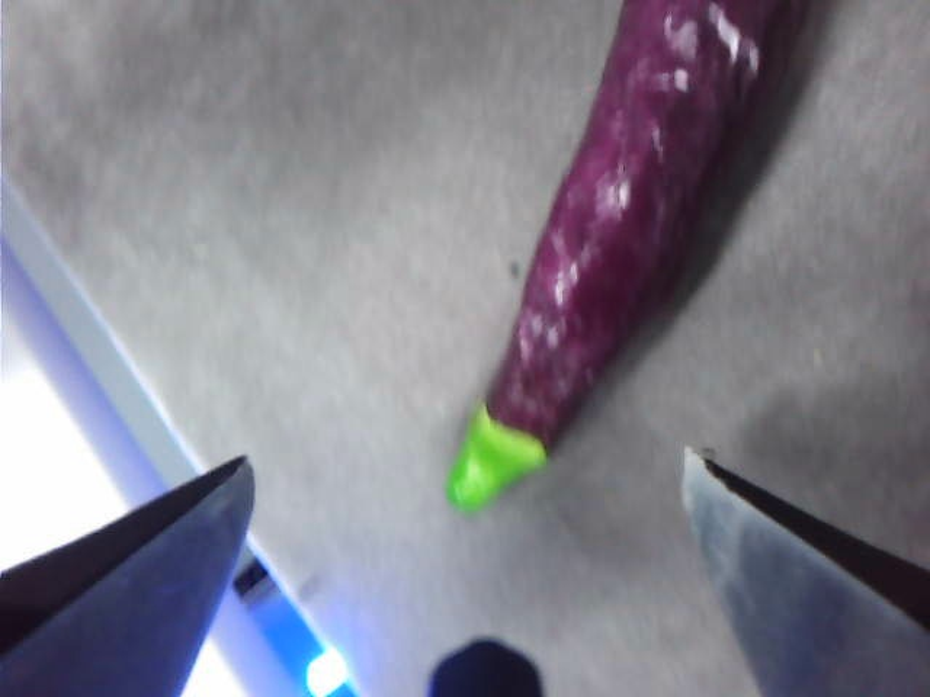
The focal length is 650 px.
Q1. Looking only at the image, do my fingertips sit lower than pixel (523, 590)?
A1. no

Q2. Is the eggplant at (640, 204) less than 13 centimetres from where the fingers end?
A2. yes

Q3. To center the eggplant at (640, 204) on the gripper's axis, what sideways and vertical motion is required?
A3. right 3.7 centimetres, up 4.9 centimetres

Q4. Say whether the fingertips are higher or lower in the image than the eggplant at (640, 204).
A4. lower

